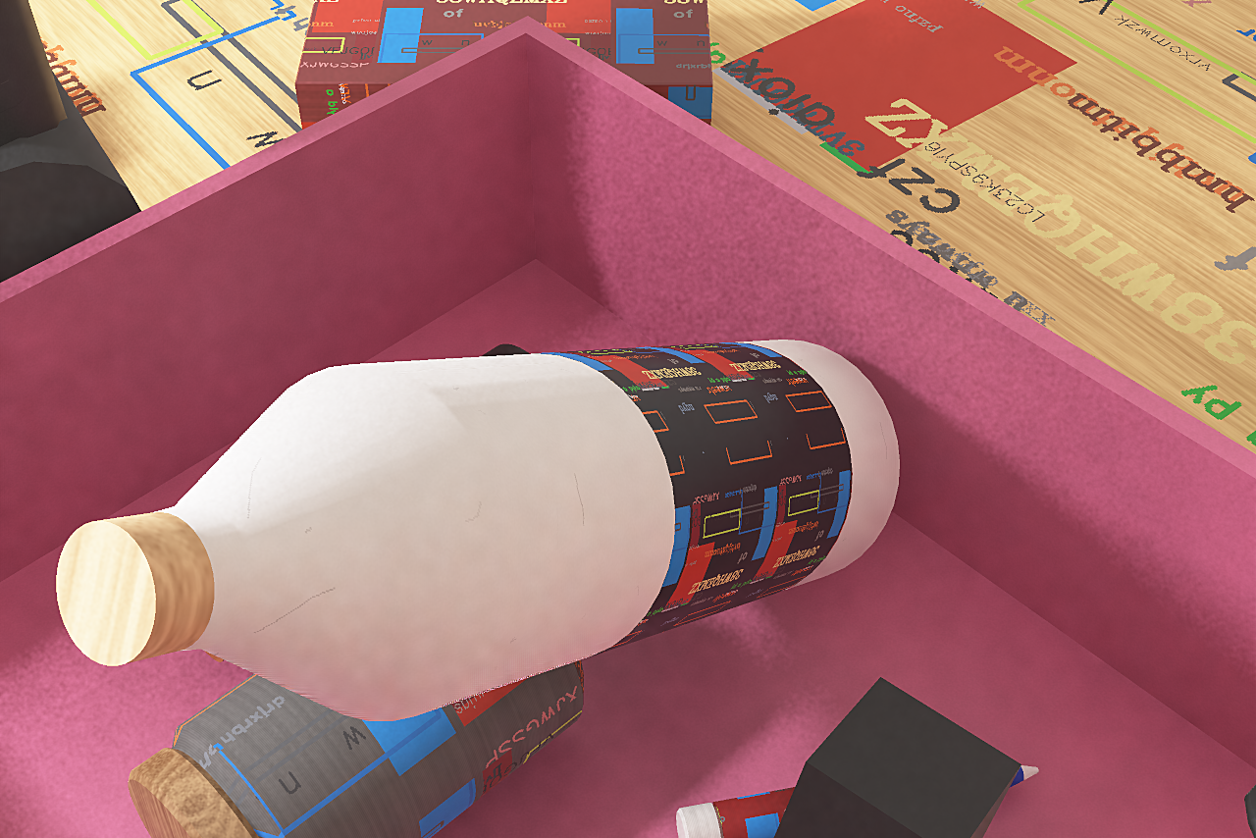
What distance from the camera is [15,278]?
21.73 inches

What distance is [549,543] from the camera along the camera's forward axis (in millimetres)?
398

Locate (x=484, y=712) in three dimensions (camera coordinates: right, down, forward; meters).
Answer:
(-0.044, 0.089, 0.504)

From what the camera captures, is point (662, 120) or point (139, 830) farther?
point (662, 120)

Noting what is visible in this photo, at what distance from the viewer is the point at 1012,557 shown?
23.54 inches

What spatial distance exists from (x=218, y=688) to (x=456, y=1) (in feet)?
1.15

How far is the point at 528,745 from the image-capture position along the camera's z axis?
0.52 m

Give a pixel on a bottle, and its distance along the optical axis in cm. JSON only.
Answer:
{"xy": [493, 518], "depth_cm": 38.1}

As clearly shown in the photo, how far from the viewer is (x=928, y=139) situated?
808 mm

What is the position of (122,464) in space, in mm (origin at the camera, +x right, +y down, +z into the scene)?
(-190, 17, 624)

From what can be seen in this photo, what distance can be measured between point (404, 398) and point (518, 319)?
326 mm

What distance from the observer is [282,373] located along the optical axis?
0.66 meters

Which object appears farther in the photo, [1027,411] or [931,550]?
[931,550]

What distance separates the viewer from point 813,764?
472 mm

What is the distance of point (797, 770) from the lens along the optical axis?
55.8 centimetres

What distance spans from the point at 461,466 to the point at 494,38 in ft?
1.03

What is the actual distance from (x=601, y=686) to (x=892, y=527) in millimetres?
132
